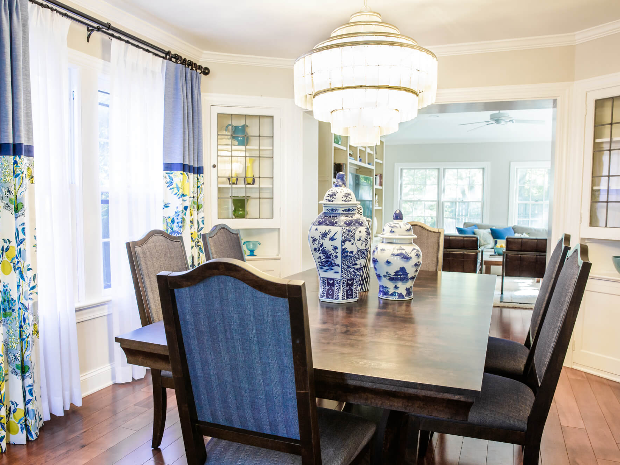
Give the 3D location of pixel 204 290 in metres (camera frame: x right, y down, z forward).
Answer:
(-0.25, 0.14, 1.05)

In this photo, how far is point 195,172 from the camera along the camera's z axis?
3.56 metres

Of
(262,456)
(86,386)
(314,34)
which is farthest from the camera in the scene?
(314,34)

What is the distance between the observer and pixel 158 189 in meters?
3.24

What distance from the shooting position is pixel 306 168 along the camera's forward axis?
4.10m

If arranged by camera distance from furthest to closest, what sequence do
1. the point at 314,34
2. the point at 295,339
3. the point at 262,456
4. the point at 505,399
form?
the point at 314,34 → the point at 505,399 → the point at 262,456 → the point at 295,339

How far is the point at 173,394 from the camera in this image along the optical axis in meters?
2.75

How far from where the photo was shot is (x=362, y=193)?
6.05 m

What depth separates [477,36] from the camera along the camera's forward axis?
327 cm

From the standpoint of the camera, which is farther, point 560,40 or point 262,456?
point 560,40

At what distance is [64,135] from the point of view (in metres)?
2.52

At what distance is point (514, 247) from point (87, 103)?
4.79 metres

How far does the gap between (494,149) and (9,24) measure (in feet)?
28.5

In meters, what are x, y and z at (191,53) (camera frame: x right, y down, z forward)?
(-0.98, -1.47, 3.63)

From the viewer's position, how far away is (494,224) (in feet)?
28.8

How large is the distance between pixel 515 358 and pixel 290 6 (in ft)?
8.04

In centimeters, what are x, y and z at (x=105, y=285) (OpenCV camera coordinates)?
(-142, 37, 308)

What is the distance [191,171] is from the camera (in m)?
3.51

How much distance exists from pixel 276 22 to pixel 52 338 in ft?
8.12

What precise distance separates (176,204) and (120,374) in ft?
4.13

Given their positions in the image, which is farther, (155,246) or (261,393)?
(155,246)

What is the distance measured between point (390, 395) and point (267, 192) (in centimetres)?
306

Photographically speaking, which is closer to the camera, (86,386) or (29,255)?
(29,255)
